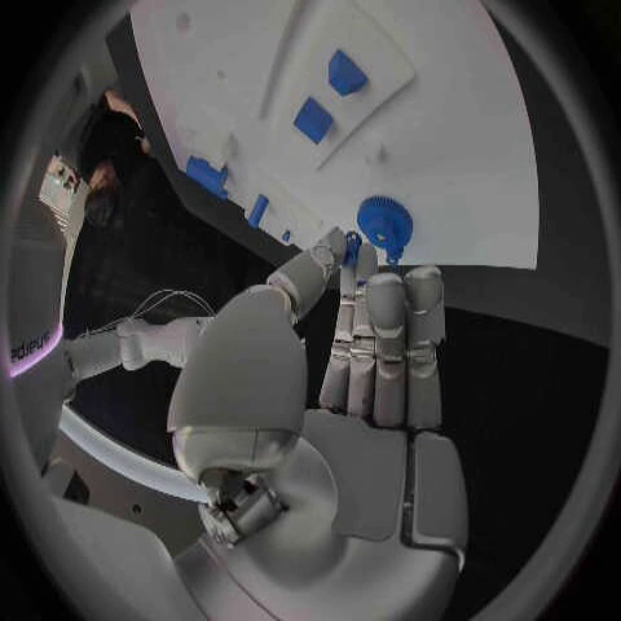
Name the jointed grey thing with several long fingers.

a robot hand

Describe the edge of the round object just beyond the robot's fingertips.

toothed, with fine ridges

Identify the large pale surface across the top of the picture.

It is a white tabletop with blue parts on it.

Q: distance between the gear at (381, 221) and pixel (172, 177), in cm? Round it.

Straight line: 50 centimeters.

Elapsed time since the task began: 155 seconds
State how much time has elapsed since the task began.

155 seconds have elapsed since the task began.

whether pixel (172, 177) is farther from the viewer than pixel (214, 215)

No

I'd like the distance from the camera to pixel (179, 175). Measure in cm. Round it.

I'd say 29 centimeters.

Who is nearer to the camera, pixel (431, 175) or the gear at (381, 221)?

Pretty sure it's pixel (431, 175).

